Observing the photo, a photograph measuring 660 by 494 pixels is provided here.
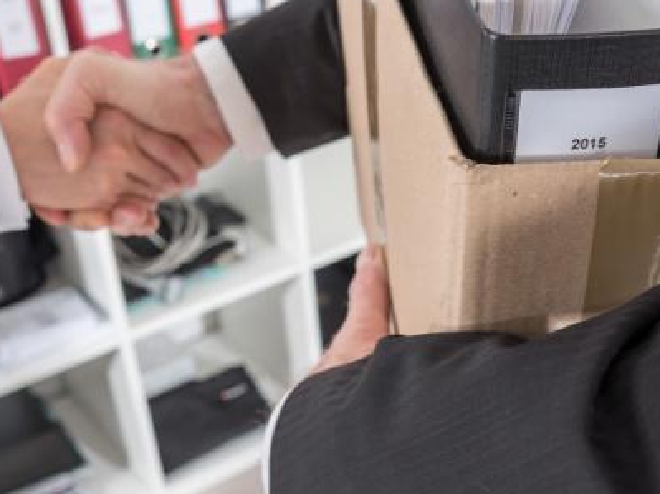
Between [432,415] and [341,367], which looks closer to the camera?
[432,415]

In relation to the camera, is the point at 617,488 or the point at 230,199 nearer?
the point at 617,488

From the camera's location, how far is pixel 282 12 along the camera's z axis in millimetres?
976

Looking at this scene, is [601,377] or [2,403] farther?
[2,403]

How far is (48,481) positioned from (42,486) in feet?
0.05

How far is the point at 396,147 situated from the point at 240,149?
465mm

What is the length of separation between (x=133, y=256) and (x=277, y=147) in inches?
35.0

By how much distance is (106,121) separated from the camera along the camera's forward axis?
1030mm

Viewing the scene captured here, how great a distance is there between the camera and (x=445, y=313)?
0.51 m

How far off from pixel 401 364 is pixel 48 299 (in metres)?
1.39

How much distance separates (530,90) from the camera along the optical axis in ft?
1.36

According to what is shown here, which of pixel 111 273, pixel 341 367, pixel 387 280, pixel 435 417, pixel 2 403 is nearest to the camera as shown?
pixel 435 417

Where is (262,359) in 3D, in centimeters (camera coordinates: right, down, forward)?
(-14, 25, 225)

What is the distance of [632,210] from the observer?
45 centimetres

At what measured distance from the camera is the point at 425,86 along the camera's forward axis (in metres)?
0.47

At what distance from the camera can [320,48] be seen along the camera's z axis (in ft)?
3.14

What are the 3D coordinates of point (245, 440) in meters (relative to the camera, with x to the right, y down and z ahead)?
(-0.16, 0.39, 2.06)

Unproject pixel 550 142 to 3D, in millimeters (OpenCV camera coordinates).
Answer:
(102, -48, 436)

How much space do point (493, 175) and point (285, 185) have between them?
4.59 ft

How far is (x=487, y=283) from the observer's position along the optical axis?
475 millimetres

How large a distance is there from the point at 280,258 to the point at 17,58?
635mm

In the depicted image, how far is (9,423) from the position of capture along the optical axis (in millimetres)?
2031

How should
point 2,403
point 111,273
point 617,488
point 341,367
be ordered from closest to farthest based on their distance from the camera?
point 617,488
point 341,367
point 111,273
point 2,403
